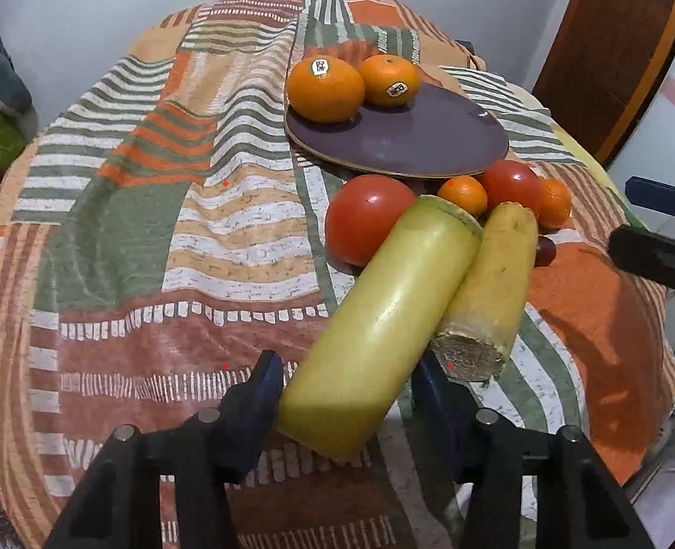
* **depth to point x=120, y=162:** 176 millimeters
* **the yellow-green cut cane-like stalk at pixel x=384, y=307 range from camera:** 100 millimeters
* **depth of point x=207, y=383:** 115 millimeters
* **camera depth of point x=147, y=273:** 143 millimeters
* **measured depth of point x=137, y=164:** 190 millimeters
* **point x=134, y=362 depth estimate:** 123 millimeters
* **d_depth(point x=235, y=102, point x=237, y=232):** 63 millimeters
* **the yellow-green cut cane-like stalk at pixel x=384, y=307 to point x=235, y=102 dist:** 236 millimeters
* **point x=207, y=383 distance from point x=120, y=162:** 183 millimeters
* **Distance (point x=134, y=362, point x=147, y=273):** 49 millimeters
